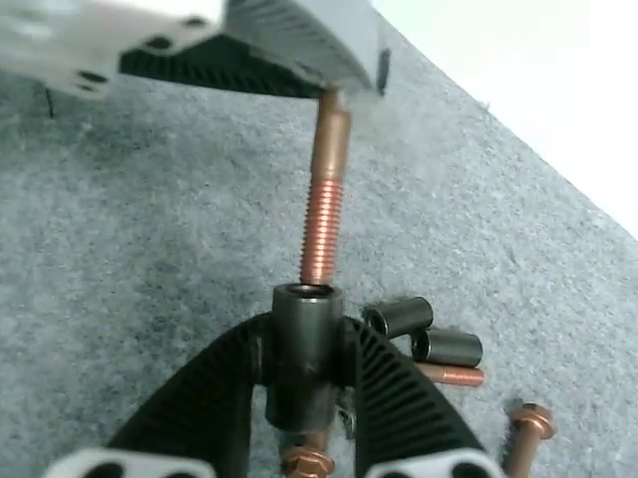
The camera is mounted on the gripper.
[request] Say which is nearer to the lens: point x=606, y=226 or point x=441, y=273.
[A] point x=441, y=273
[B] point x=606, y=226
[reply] A
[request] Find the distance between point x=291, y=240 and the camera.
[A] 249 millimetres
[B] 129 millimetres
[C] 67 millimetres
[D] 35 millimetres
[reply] A
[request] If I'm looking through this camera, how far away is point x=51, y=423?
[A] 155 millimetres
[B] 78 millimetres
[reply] A
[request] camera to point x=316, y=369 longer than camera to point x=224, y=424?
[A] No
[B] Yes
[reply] B
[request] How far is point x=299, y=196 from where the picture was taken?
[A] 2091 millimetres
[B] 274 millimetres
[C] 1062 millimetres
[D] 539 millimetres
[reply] B
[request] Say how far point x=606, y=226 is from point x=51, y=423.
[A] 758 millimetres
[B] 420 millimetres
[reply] B
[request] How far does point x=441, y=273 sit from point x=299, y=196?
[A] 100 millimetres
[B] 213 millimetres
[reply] A
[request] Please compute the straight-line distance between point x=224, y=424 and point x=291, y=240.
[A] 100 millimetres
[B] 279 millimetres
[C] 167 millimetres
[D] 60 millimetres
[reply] C
